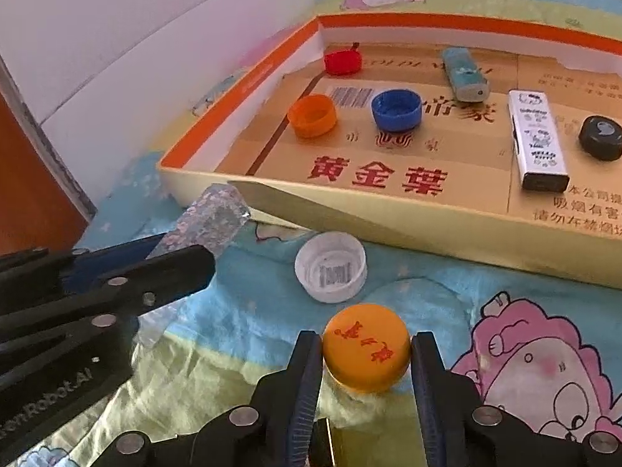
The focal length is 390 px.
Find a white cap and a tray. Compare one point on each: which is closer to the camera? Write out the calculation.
White cap: at (331, 265), depth ≈ 16.6 cm
Tray: at (595, 275), depth ≈ 14.2 cm
Depths: 14.2 < 16.6
Closer: tray
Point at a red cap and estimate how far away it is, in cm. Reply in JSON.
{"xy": [342, 62], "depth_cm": 27.4}
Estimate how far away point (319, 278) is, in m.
0.163
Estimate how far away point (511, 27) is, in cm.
26.9
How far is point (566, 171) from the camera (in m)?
0.174
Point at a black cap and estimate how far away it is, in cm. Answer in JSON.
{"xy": [602, 137], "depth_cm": 18.7}
